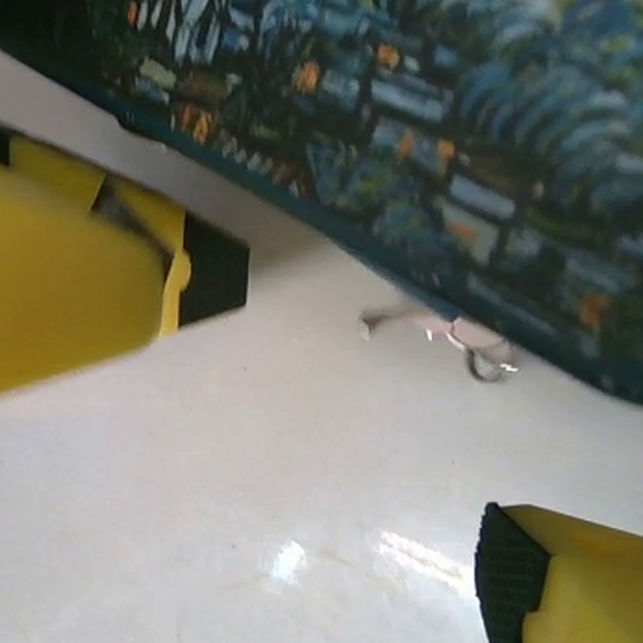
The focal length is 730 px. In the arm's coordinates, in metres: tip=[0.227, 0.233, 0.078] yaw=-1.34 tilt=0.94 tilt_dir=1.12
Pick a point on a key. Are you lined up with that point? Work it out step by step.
Key: pixel (449, 334)
Where the gripper would land if it went straight down: (483, 469)
Error right in the picture ~ -0.002 m
Error up in the picture ~ 0.026 m
Picture right, in the arm's axes = (cos(yaw), sin(yaw)) = (cos(-1.34), sin(-1.34)) = (0.229, -0.973)
Picture up, in the arm's axes = (-sin(yaw), cos(yaw)) = (0.973, 0.229)
Move = error right * picture right + error up * picture up = -0.002 * (0.229, -0.973) + 0.026 * (0.973, 0.229) = (0.025, 0.008) m
Goal = tip + move = (0.227, 0.233) + (0.025, 0.008) = (0.252, 0.241) m
Length of the move = sqrt(0.025**2 + 0.008**2) = 0.026 m
Lined up (within 0.02 m)? 0.026 >= 0.02, so no
